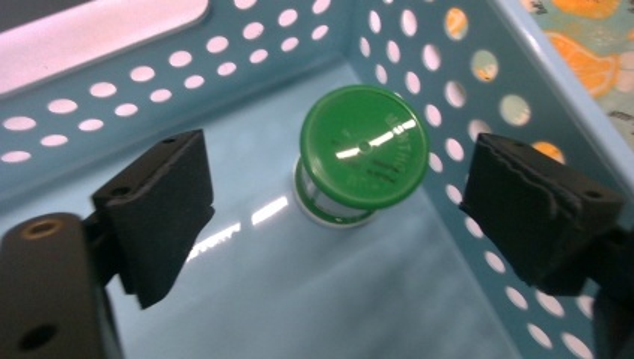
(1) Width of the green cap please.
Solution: The true width of the green cap is 3.9 cm.
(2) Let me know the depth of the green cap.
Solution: Looking through the camera, the green cap is about 9.8 cm away.
